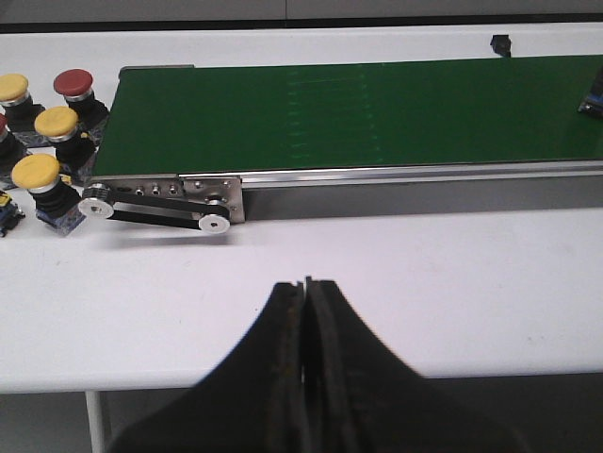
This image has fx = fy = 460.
> Suppose I rotate this shot 90° clockwise to make it portrait. Will the red button at (72, 82) sit lower or higher in the frame than the green conveyor belt at (183, 120)?
Higher.
> Does a tool sliding straight from the green conveyor belt at (183, 120) to the red button at (72, 82) move toward the image's right edge?
No.
> If you crop this photo a little at a time from the bottom edge, which of the yellow button at (34, 172) or the red button at (72, 82) gets cut off first?
The yellow button.
> Would taping a card over the right half of the image leave the yellow button at (34, 172) mostly uncovered?
Yes.
